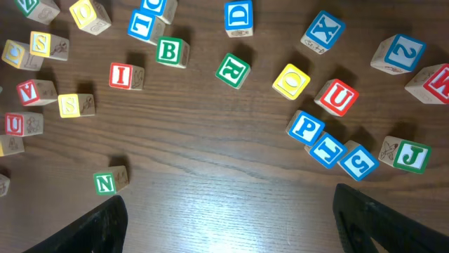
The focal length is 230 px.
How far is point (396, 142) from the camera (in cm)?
24.2
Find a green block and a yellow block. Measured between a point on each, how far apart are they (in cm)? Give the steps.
Green block: pixel (234, 69), depth ~ 25.6 cm
Yellow block: pixel (292, 81), depth ~ 24.6 cm
Gap in the image plane ~ 6.4 cm
Depth gap = 25.6 - 24.6 = 1.0 cm
Straight-line distance = sqrt(gap in the image plane**2 + depth gap**2) = sqrt(6.4**2 + 1.0**2) = 6.5 cm
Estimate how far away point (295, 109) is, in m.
0.278
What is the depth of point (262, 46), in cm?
27.7
